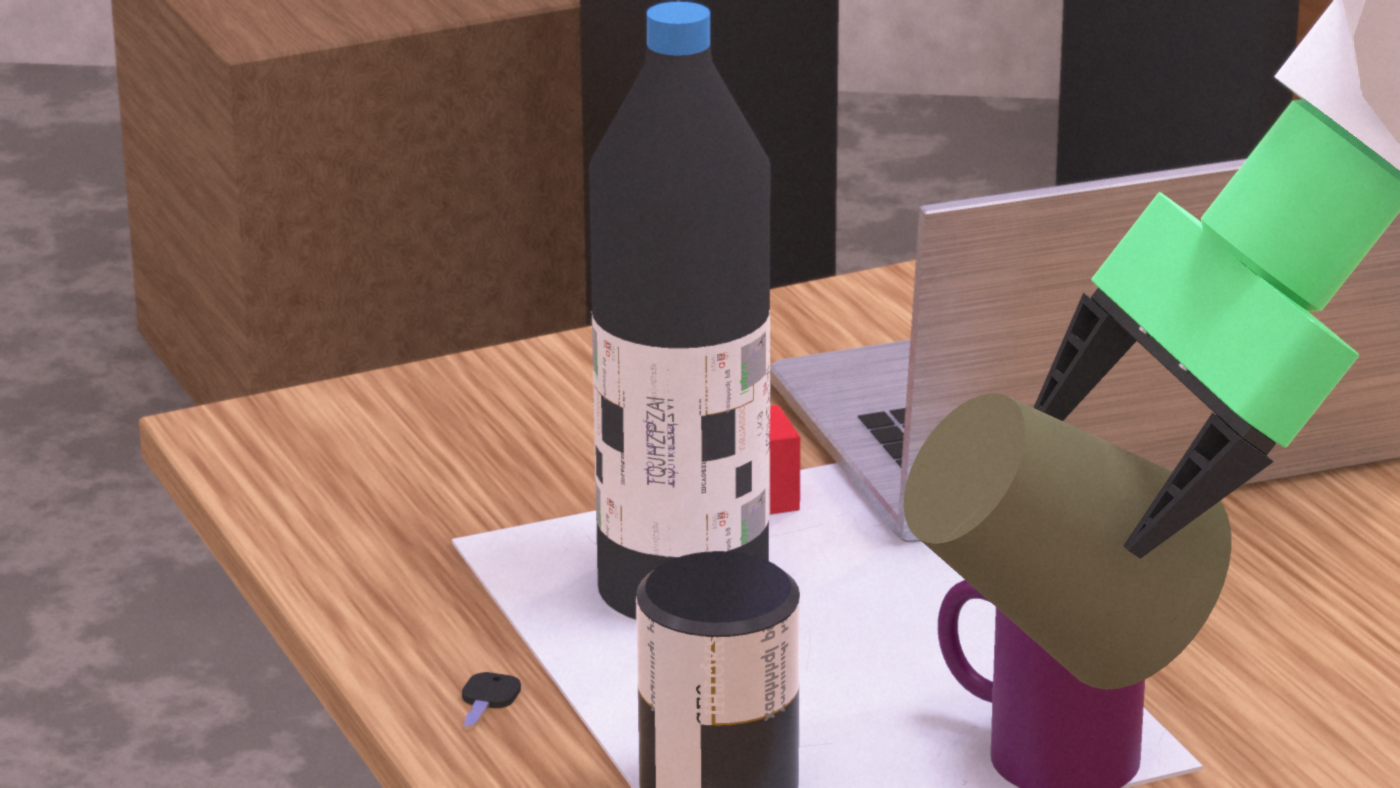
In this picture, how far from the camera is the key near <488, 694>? It's 1.77 m away.
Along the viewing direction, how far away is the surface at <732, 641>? The depth is 1.62 m.
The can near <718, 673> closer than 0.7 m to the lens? nope
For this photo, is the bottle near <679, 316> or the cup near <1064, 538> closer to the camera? It looks like the cup is nearer.
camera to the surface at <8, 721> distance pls 3.46 m or so.
